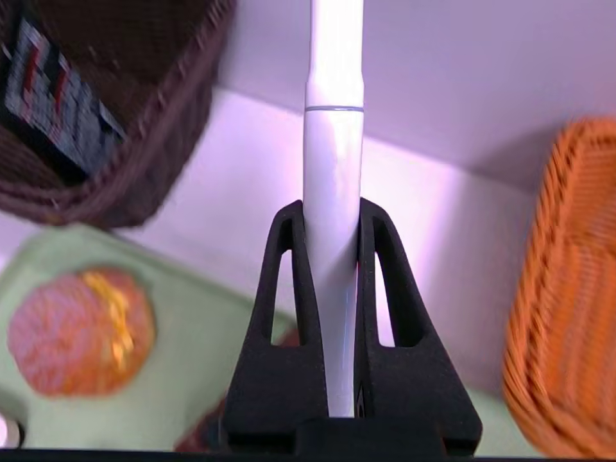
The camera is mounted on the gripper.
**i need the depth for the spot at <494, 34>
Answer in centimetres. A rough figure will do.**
25cm

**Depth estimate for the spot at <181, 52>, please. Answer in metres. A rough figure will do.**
0.34m

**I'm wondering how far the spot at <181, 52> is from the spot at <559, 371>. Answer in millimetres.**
356mm

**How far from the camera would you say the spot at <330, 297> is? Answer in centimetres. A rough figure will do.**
13cm

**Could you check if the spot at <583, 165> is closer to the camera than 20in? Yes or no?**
yes

